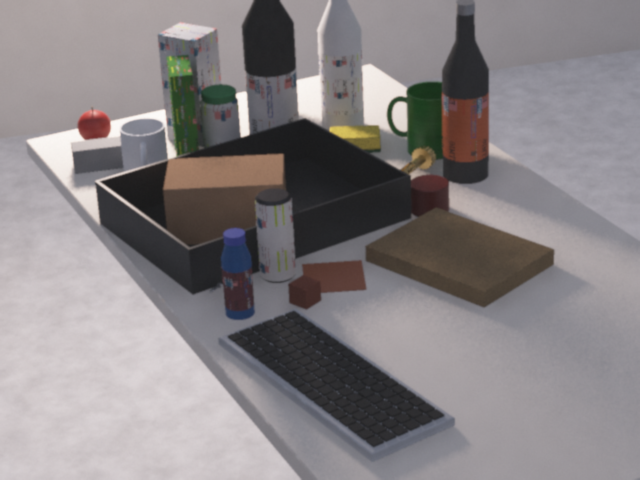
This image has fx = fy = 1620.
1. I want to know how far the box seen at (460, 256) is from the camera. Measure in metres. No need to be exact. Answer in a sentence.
The camera is separated from the box seen at (460, 256) by 2.4 m.
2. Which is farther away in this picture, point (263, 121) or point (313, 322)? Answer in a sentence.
Between point (263, 121) and point (313, 322), the more distant from the lens is point (263, 121).
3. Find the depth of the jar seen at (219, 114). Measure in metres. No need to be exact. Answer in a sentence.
By my estimate, the jar seen at (219, 114) is 2.7 m from the camera.
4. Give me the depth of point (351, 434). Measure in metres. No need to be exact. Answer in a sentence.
Looking through the camera, point (351, 434) is about 2.0 m away.
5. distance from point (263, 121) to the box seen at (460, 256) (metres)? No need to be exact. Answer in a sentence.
As the crow flies, point (263, 121) to the box seen at (460, 256) is 0.5 m.
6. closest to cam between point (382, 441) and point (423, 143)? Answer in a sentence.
Between point (423, 143) and point (382, 441), the nearer to the camera turns out to be point (382, 441).
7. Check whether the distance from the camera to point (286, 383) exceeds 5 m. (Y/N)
N
